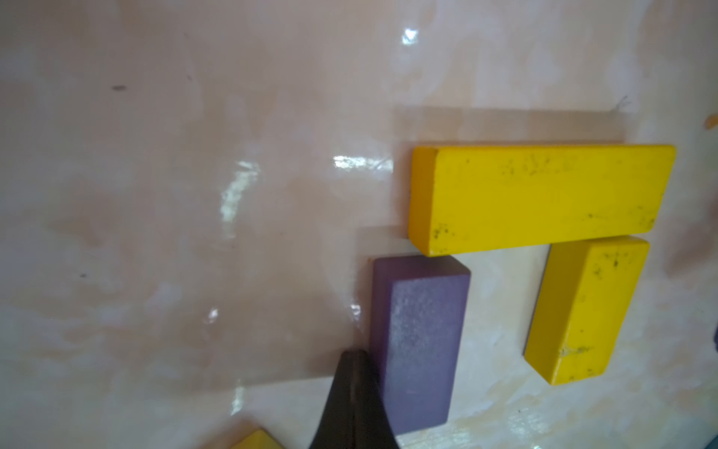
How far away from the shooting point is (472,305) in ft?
0.335

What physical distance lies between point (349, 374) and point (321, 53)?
3.46 inches

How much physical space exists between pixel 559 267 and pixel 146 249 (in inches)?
5.63

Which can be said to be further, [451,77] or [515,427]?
[515,427]

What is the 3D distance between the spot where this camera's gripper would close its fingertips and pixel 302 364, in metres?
0.020

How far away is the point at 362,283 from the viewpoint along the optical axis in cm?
8.8

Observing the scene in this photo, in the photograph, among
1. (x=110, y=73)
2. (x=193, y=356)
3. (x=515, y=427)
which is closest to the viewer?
(x=110, y=73)

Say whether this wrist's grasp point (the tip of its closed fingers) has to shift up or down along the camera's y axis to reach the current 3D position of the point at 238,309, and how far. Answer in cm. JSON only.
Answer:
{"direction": "up", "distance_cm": 2.4}

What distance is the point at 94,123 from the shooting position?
6.0 cm

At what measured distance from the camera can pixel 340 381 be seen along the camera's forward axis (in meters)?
0.076

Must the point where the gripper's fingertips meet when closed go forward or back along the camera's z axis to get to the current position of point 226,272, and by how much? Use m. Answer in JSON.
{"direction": "back", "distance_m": 0.019}

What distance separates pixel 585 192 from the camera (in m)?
0.080

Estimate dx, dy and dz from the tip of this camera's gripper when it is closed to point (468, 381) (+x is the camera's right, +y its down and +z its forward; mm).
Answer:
(51, 18, 18)

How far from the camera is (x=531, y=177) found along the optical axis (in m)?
0.074

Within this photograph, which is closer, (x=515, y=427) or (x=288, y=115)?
(x=288, y=115)

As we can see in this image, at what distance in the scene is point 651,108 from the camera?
0.096 m

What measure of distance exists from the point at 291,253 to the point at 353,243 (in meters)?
0.020

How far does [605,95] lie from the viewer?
3.53 inches

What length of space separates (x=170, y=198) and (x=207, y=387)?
0.202 feet

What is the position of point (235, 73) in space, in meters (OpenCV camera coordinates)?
(-0.030, -0.035, 0.064)

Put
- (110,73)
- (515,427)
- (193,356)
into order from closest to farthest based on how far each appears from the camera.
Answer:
(110,73)
(193,356)
(515,427)

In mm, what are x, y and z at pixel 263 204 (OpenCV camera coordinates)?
(-27, -4, 74)

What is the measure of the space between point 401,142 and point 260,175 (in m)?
0.043

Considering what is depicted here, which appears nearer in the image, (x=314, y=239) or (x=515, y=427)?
(x=314, y=239)

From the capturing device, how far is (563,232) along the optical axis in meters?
0.083

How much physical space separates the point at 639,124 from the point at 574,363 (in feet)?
0.303

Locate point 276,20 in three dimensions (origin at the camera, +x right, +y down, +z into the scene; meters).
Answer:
(-0.020, -0.047, 0.063)
